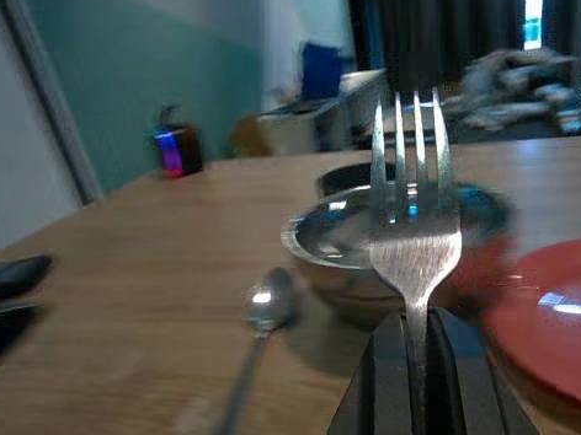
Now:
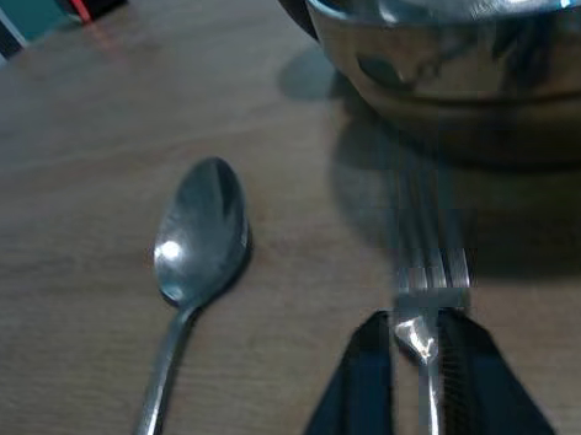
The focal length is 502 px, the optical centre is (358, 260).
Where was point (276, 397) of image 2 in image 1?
[303, 376]
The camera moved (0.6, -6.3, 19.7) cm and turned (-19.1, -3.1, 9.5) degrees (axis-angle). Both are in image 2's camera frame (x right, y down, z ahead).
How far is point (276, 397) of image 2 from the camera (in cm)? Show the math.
In image 1: (303, 376)
Lens distortion: small
Without the rotation = (303, 376) rotated by (19.1, 3.1, -9.5) degrees = (337, 212)
Disparity in y = 212 - 397 = -185 px
Pixels from centre = 212 - 260 = -48 px
Depth = (focal length * move down - pixels from centre * move ahead) / disparity = (502 * (-6.3) - (-48) * 19.7) / (-185) = (-3162.6 - (-945.6)) / (-185) = -2217 / (-185) = 12.0 cm
